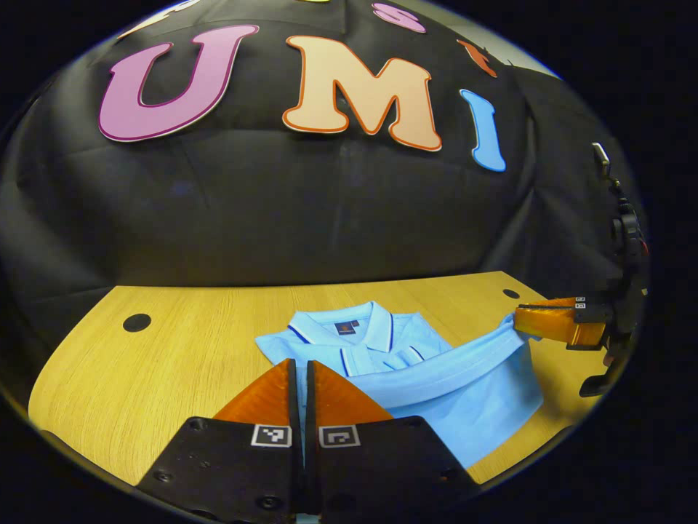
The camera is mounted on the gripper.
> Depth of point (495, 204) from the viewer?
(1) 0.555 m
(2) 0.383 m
(1) 0.555 m
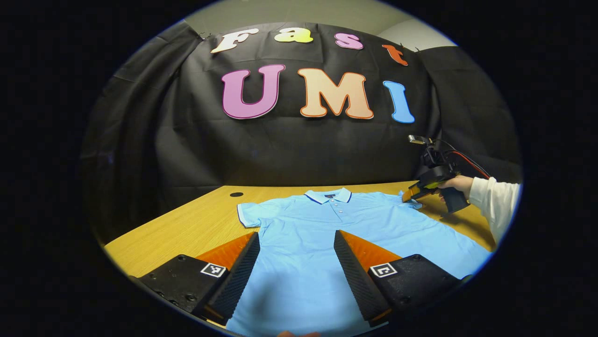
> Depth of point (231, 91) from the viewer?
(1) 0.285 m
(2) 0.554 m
(2) 0.554 m
